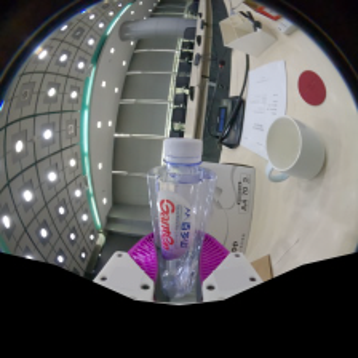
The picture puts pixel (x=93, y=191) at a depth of 343 centimeters.
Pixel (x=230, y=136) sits 49 centimeters from the camera.
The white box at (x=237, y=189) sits 35 centimeters from the camera.
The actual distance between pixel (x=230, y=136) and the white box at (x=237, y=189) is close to 24 centimeters.
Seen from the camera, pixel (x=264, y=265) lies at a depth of 24 centimeters.
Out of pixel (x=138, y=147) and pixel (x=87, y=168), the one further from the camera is pixel (x=138, y=147).
